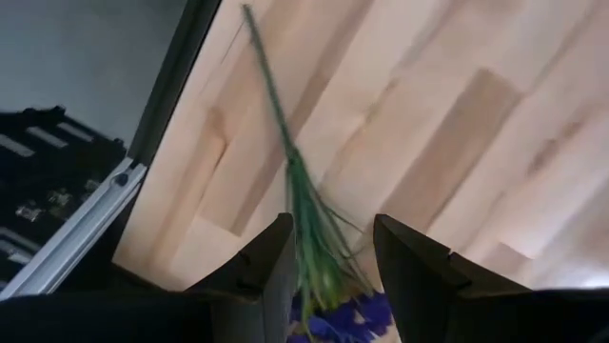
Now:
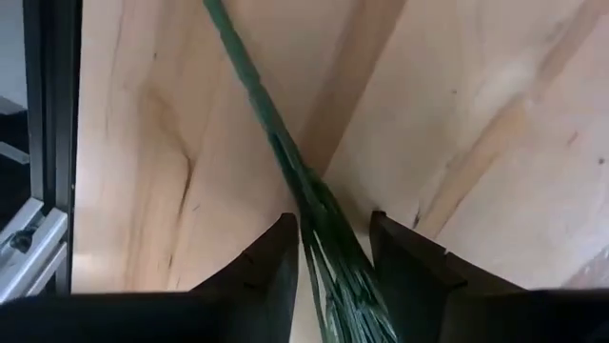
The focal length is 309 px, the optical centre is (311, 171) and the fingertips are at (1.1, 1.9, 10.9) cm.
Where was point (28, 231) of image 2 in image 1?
[123, 174]
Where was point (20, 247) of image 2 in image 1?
[119, 182]
